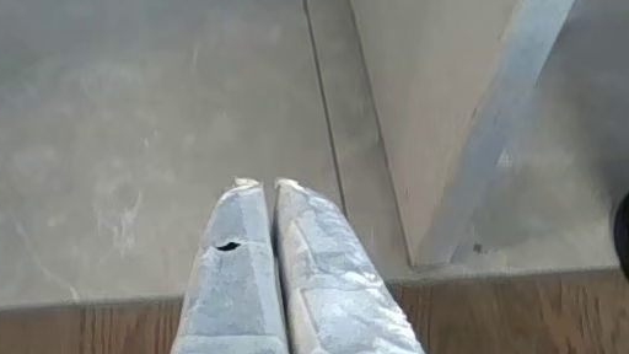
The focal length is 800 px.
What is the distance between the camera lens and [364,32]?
1.06m

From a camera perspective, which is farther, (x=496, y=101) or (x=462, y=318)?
(x=462, y=318)

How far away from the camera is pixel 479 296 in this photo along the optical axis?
877mm

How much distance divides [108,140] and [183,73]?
14.1cm

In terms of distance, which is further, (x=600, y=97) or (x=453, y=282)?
(x=600, y=97)

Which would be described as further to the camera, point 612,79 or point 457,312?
point 612,79

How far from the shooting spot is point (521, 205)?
95.5 cm

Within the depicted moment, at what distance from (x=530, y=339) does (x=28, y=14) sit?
74.9 centimetres

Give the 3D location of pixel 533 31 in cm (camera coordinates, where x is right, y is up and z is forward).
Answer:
(15.4, 10.3, 61.8)

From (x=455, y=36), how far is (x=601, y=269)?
1.144ft

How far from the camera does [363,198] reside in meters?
0.94

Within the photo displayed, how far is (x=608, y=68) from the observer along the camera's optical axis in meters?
1.10

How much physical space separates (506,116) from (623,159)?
377 mm

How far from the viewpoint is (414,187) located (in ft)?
2.81

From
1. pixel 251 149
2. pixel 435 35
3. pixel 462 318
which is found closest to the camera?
pixel 435 35

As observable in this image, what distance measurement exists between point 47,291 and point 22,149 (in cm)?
19.9

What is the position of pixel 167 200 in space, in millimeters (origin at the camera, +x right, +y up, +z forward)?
(-169, -28, 905)

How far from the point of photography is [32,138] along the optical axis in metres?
0.94

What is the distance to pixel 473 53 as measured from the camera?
68.3cm

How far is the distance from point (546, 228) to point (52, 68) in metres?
0.63

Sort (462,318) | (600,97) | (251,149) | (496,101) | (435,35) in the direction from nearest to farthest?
1. (496,101)
2. (435,35)
3. (462,318)
4. (251,149)
5. (600,97)

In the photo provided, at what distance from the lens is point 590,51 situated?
3.658 feet

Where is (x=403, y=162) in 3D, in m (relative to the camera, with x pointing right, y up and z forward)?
(0.092, 0.013, 0.895)
